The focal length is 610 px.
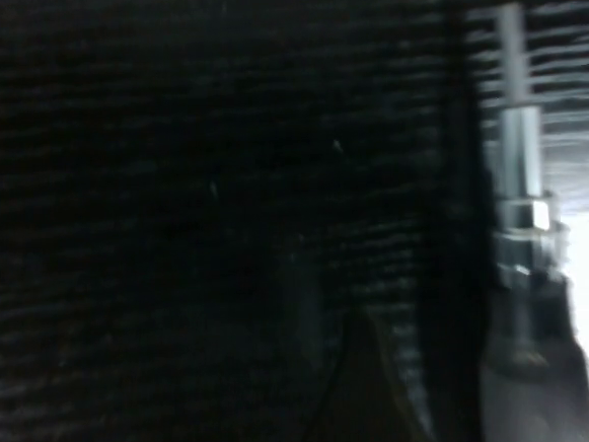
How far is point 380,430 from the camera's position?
68 millimetres

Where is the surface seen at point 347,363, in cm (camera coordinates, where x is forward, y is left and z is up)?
(8.7, -0.7, -2.0)

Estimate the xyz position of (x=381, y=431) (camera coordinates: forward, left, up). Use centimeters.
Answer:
(6.8, -1.0, -2.3)

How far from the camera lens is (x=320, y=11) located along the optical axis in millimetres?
134

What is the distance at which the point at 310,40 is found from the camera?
0.136 m

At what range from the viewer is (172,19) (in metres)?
0.131

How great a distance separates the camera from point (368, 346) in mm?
96

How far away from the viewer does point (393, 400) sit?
0.257ft

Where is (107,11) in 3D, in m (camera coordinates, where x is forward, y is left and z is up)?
(0.129, 0.039, 0.044)

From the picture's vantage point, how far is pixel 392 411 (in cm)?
7.4

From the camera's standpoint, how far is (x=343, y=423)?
0.230 ft

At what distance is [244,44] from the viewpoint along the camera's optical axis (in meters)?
0.134
